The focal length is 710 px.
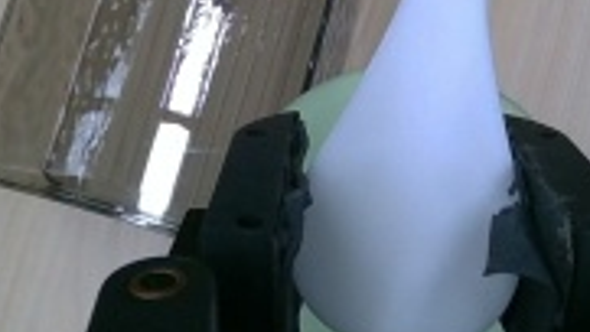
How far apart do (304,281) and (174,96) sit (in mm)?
317

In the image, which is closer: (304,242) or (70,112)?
(304,242)

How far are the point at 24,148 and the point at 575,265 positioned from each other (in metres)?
0.362

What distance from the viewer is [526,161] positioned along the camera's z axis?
0.094 metres

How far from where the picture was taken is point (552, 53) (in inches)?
14.63

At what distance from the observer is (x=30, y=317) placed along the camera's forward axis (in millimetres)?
411

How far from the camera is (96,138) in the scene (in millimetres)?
412

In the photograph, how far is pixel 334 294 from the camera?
0.098 meters

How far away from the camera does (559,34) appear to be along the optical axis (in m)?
0.372

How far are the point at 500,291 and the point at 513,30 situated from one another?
31.0 centimetres

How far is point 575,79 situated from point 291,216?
1.055 ft

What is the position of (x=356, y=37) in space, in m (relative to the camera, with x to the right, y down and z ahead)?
(0.035, -0.072, 0.392)

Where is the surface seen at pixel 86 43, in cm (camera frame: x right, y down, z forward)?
(-12.1, -7.1, 41.6)

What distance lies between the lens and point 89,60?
0.416m

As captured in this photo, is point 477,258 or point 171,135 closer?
point 477,258

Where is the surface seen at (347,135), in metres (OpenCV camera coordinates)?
(0.007, -0.004, 0.099)

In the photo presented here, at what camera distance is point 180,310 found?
0.224 feet

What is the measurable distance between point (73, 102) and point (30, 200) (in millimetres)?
61

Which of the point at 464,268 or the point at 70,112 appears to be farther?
the point at 70,112

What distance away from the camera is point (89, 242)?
0.409m

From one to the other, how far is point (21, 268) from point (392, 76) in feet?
1.209
